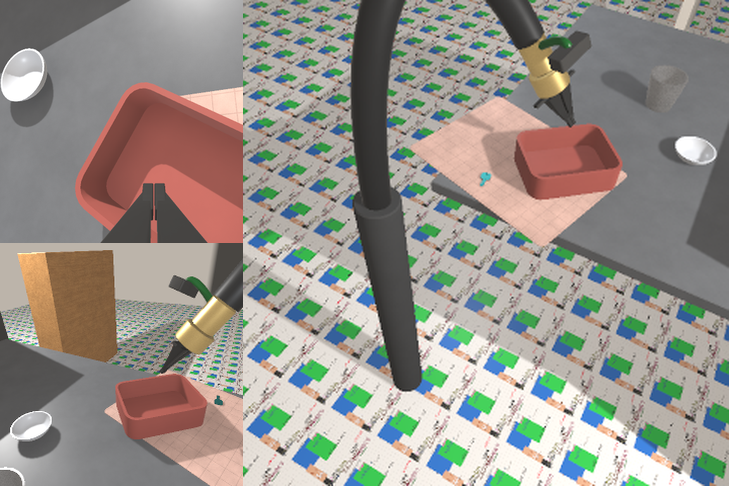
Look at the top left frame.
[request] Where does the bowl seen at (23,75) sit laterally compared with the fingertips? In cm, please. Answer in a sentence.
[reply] The arm's lateral step to align the jaws with the bowl seen at (23,75) is 21.3 cm left.
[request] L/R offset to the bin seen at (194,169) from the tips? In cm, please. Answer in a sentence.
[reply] The lateral offset of the bin seen at (194,169) from the gripper fingertips is 4.5 cm right.
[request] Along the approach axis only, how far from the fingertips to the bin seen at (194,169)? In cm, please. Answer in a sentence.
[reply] The remaining forward travel before the fingers are even with the bin seen at (194,169) is 9.8 cm.
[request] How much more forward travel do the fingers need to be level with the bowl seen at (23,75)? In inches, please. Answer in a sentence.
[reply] Along the tool axis, the bowl seen at (23,75) sits beyond the tool tip by 9.9 in.
